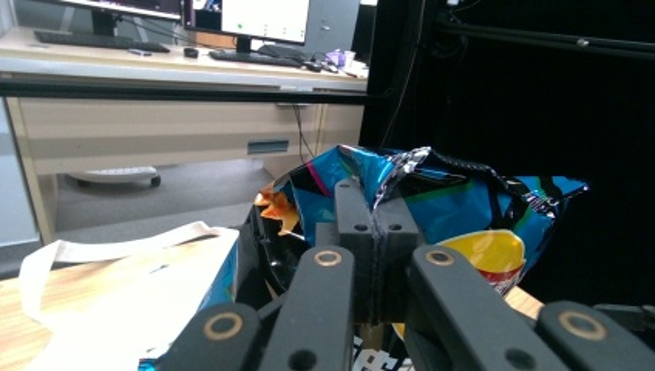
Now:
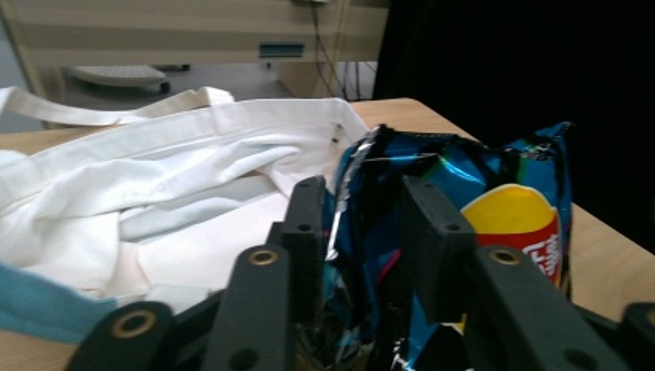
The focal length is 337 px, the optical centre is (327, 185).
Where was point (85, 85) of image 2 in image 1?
[77, 183]
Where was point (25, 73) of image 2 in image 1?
[26, 182]
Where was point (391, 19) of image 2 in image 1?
[366, 114]
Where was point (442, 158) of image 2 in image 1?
moved
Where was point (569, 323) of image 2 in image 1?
on the gripper
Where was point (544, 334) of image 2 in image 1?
on the gripper
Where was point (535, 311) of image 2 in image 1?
on the gripper
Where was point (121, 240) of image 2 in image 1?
out of view
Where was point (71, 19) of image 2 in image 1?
[77, 132]
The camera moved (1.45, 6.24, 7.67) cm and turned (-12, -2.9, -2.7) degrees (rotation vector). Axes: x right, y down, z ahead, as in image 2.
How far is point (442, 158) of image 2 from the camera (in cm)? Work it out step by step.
Match in image 1: it moved, so can't triangulate
Estimated depth ≈ 11.6 cm
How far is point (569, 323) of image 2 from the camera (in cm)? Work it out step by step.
Match in image 1: it moves with the camera, so can't triangulate
Estimated depth ≈ 5.1 cm
